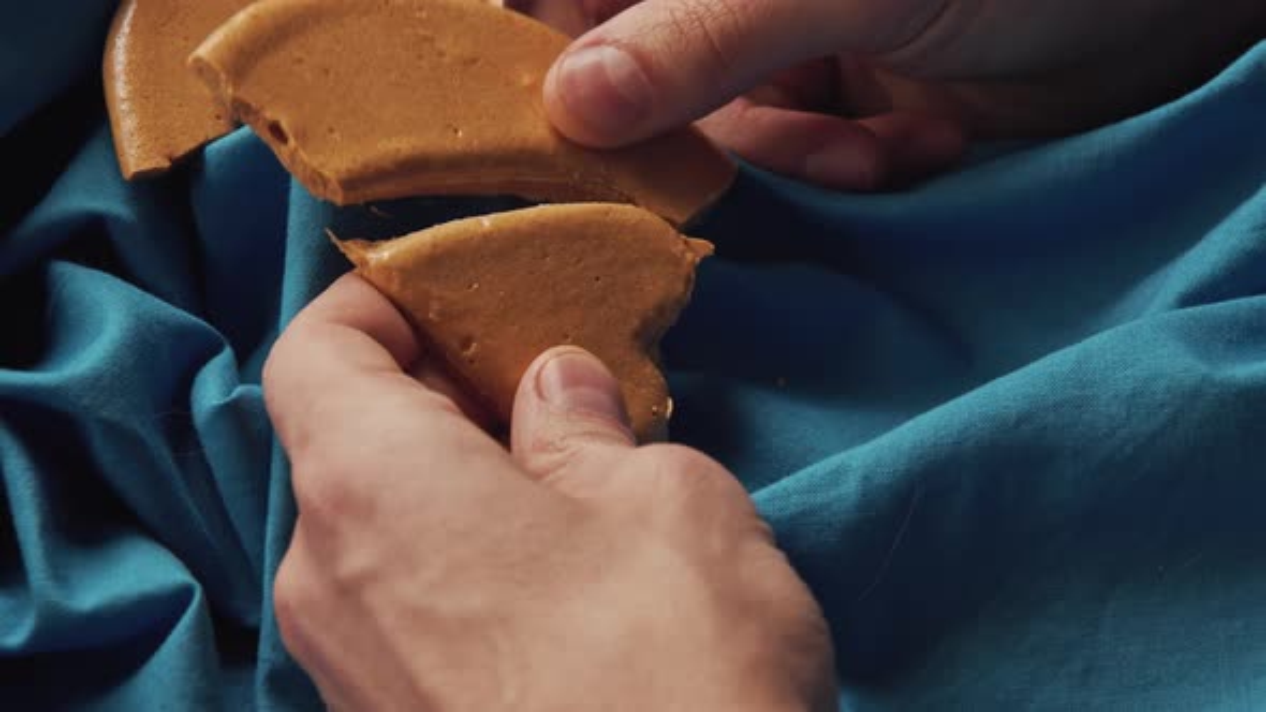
The caramel colored cookie at (x=541, y=294) is how far from the camera, in cm? Leave out the unit.
Answer:
30.3
